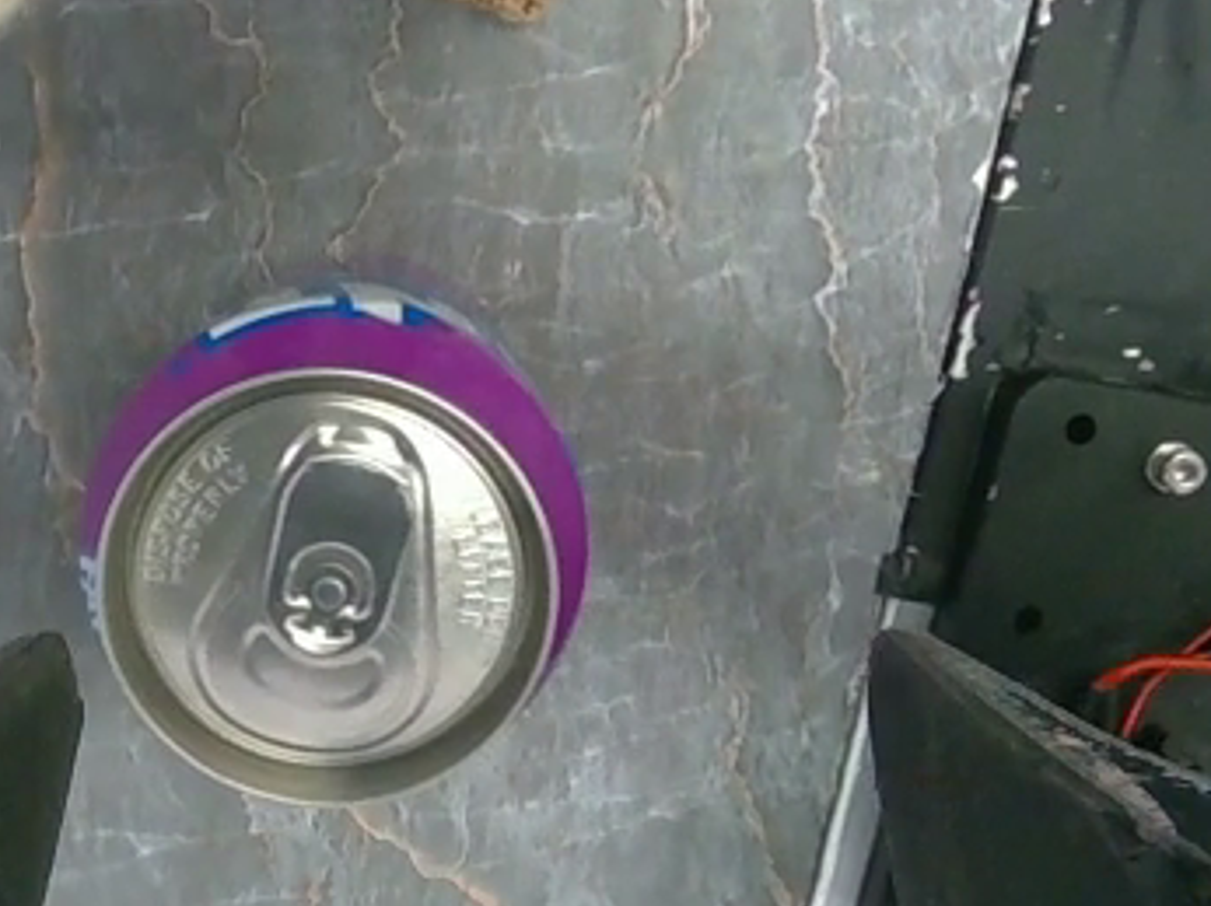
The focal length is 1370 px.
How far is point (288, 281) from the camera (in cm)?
26.3
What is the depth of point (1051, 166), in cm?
26.4
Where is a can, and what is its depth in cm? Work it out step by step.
Position in the image: (337, 519)
Endpoints: (134, 704), (527, 389)
Apparent size = √((527 − 134)² + (704 − 389)²) = 504 px
Actual size ≈ 6.1 cm
Depth = focal length × actual size ÷ apparent size = 1370 × 6.1 ÷ 504 = 16.6 cm
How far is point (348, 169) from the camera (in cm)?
25.9
